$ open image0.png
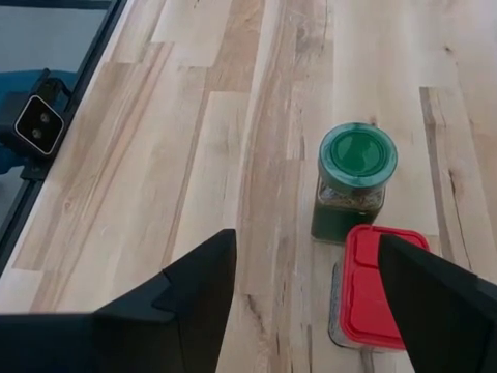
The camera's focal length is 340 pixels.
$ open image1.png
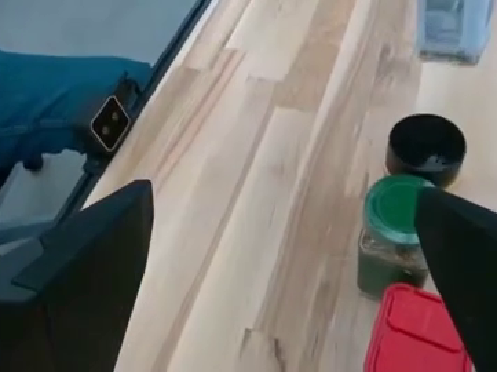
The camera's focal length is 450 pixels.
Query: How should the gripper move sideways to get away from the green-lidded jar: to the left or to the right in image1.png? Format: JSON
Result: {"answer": "left"}
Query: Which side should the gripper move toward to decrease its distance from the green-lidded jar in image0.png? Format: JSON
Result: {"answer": "right"}
